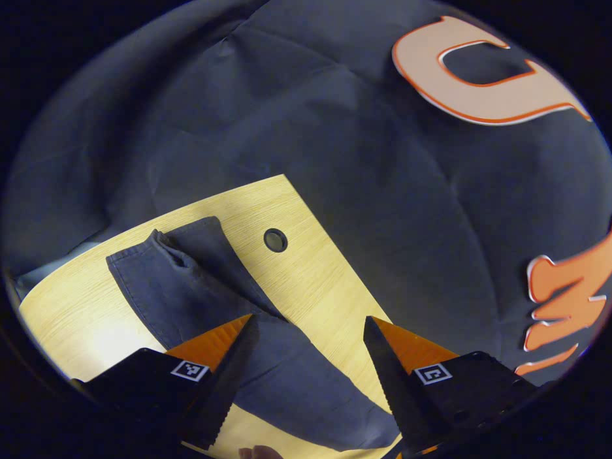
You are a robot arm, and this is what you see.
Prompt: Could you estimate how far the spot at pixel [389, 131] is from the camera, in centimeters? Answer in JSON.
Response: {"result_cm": 26.8}

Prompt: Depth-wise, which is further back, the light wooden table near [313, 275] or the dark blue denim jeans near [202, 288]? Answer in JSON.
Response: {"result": "light wooden table"}

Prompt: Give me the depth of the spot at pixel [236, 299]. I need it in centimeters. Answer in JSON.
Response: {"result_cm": 31.8}

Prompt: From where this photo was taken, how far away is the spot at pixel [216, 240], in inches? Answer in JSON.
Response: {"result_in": 14.1}

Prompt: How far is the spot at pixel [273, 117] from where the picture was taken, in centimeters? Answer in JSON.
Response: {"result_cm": 39.5}

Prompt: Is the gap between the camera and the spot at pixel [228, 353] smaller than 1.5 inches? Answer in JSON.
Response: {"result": false}

